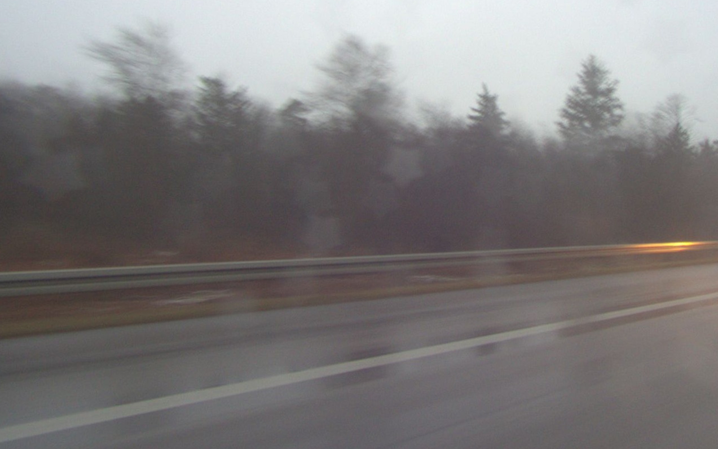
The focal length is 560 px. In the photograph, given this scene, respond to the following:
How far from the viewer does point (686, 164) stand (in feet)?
161

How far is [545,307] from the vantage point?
9.07 metres

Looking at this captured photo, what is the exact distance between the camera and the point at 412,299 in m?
10.4

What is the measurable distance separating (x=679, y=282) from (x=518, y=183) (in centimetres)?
4542

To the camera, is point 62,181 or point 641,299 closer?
point 641,299

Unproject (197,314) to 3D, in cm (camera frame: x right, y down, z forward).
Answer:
(-241, 130, 883)

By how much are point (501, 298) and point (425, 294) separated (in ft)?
5.40

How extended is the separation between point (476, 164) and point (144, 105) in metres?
32.3

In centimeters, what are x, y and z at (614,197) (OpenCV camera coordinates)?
(1943, -199, 4069)

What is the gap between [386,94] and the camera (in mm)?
1875

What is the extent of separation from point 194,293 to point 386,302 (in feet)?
41.2

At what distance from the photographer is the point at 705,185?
41565mm

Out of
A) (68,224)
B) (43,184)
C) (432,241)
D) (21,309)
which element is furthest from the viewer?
(43,184)

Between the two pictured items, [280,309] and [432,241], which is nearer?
[280,309]

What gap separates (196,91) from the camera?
242 feet

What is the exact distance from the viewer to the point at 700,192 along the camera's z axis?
42145mm

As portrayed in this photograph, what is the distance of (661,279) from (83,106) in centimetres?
4712

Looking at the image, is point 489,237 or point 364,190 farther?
point 489,237

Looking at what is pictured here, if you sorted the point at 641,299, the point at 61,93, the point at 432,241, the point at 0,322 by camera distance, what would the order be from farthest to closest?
the point at 61,93 → the point at 432,241 → the point at 641,299 → the point at 0,322

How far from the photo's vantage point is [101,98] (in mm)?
49250

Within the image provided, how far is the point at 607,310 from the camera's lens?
343 inches

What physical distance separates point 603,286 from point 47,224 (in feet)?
127

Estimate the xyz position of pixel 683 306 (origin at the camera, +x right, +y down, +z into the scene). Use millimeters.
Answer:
(5601, 1364, 9130)
